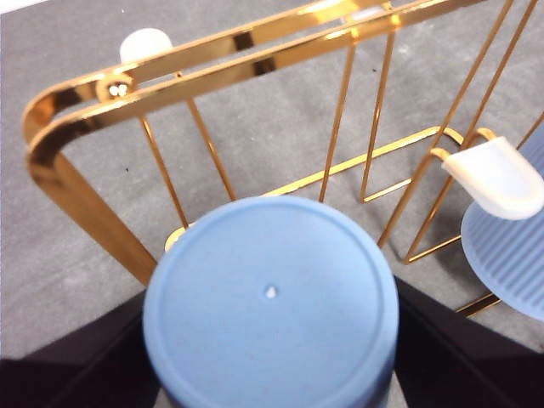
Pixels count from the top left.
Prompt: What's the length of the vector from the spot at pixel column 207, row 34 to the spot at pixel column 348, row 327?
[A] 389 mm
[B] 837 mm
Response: A

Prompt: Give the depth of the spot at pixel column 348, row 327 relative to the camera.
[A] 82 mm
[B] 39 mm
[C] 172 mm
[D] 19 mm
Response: A

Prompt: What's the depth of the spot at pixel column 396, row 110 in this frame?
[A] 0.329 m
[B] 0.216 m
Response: A

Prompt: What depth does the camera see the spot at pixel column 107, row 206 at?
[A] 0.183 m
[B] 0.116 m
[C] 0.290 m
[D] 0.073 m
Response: B

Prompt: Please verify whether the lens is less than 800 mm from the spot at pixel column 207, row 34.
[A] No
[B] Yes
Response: B

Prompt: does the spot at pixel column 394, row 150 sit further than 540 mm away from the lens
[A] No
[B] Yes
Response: A

